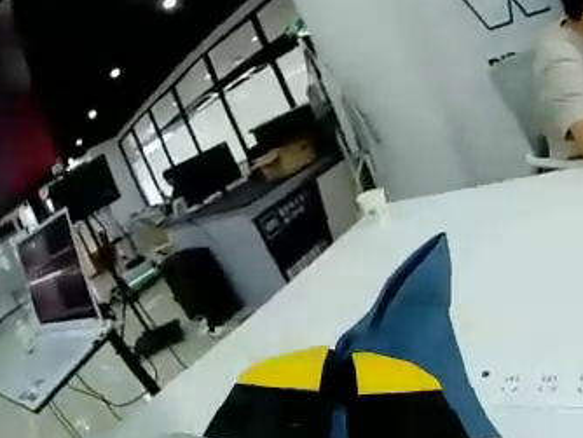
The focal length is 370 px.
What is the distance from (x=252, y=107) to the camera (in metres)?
4.15

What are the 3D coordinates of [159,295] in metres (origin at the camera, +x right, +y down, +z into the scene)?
(-1.437, 0.850, 3.793)

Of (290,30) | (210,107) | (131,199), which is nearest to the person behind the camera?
(290,30)

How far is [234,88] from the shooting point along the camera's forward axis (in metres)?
4.19

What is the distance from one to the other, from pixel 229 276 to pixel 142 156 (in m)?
3.80

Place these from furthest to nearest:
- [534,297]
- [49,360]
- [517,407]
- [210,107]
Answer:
[210,107] > [49,360] > [534,297] > [517,407]

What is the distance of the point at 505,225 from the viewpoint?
2.007 feet

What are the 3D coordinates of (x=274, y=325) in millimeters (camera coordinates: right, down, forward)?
(-34, 205, 689)

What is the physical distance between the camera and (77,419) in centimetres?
202.3

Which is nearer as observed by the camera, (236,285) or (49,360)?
(49,360)

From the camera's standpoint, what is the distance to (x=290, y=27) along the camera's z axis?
3353mm

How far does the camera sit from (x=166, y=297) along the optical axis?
3618 mm

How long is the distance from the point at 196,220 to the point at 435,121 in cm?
180.2

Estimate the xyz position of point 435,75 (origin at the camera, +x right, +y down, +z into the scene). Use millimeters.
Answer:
(964, -959, 2219)

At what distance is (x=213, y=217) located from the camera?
245.0cm

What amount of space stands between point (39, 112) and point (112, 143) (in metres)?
5.85

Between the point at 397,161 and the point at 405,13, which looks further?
the point at 397,161

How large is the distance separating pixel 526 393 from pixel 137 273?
14.924ft

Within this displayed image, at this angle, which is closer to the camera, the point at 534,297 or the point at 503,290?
the point at 534,297

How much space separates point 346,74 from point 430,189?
1016 millimetres

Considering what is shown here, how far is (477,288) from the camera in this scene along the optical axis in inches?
19.60

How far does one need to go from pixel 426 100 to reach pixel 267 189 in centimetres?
119.9

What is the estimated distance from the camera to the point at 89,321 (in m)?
0.66
